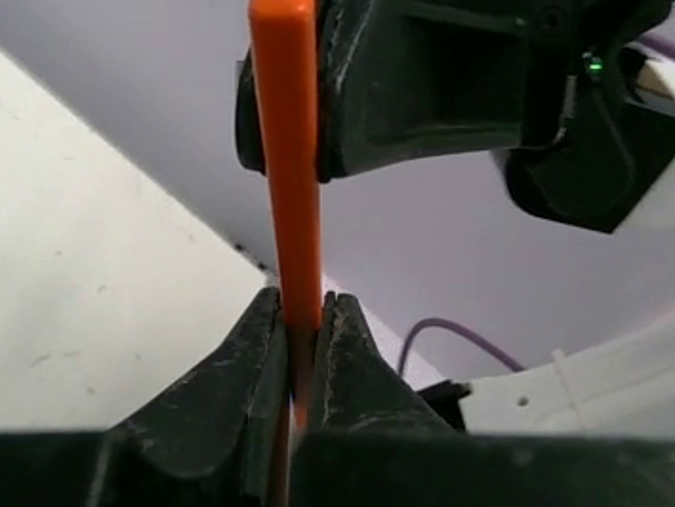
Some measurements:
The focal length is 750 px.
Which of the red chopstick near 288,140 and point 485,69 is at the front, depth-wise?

It's the red chopstick near 288,140.

